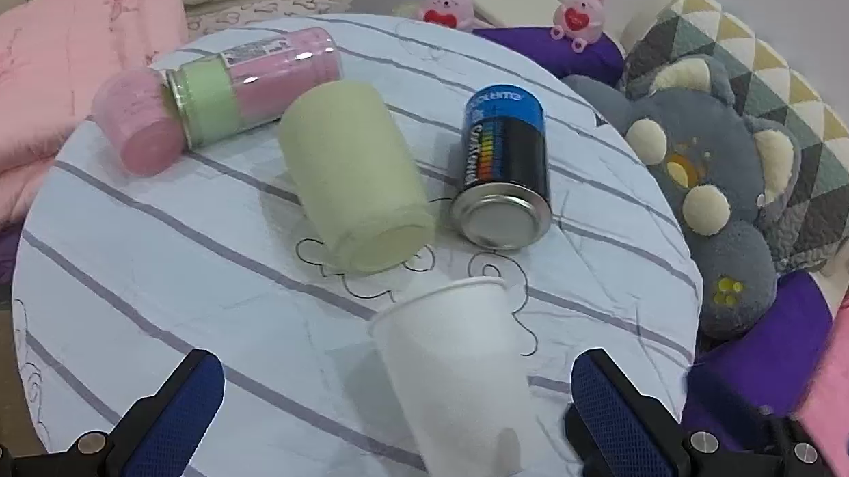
1. Which way should the grey plush cushion @ x=705, y=184 slide to get closer to the centre of the photo, left or right?
left
2. If you cropped inward from the right edge of this photo, which would be cut off first, the pale green cup @ x=354, y=178 or the blue-black can @ x=504, y=167?
the blue-black can
3. When the pale green cup @ x=354, y=178 is pulled away from the blue-black can @ x=504, y=167, which side of the pale green cup @ x=354, y=178 goes last, left or right?
right
4. Which side of the pink-green bottle @ x=218, y=93 is the midpoint between the pink-green bottle @ x=218, y=93 and the white paper cup @ x=456, y=383, right or left?
right
5. The grey plush cushion @ x=705, y=184 gets reached by a sideways scan starting at the image centre if the scan goes which way, left or right?
right
